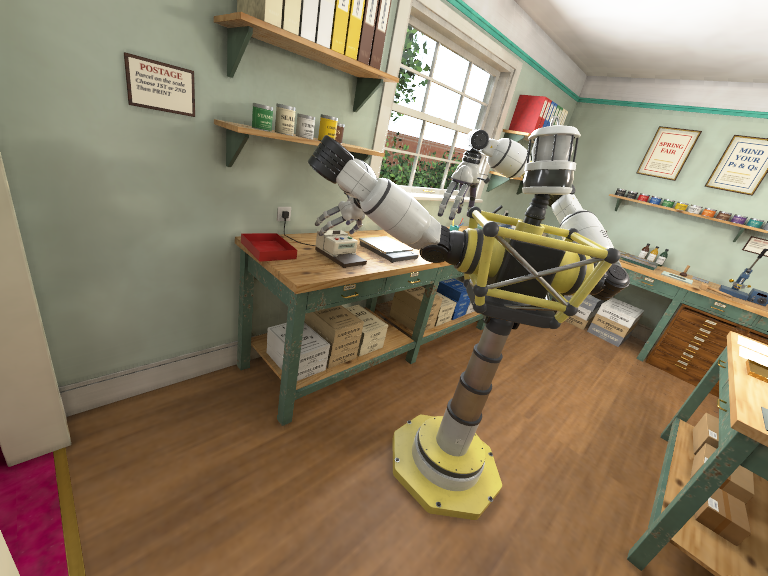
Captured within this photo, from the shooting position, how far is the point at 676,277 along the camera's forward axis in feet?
10.451

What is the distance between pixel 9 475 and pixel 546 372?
3234 millimetres

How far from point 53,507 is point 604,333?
4392 millimetres

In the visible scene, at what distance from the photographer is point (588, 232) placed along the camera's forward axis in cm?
139.8

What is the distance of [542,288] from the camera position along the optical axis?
128.2 centimetres

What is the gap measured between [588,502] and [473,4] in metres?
3.125

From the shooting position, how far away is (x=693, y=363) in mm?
3124

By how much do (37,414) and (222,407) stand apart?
71.9cm

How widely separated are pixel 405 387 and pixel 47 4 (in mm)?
2344

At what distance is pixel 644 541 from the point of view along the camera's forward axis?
1462 millimetres

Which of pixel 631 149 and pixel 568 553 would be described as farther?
pixel 631 149

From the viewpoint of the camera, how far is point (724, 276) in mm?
3336

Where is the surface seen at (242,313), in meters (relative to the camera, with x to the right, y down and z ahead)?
(-0.824, 0.148, 1.942)

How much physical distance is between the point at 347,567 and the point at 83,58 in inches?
81.93

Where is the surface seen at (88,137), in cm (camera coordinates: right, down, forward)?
(-111.0, -56.5, 125.3)

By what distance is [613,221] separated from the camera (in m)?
3.911

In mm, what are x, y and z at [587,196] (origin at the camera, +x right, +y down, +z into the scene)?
(2474, -1112, 4057)

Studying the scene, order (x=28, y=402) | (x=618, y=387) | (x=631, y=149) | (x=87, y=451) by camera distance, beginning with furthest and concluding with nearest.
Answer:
(x=631, y=149), (x=618, y=387), (x=87, y=451), (x=28, y=402)

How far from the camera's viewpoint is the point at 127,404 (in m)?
1.724

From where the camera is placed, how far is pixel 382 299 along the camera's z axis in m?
2.981

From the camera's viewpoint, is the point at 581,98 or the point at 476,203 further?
the point at 581,98

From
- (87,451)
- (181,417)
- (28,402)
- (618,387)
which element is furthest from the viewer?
(618,387)
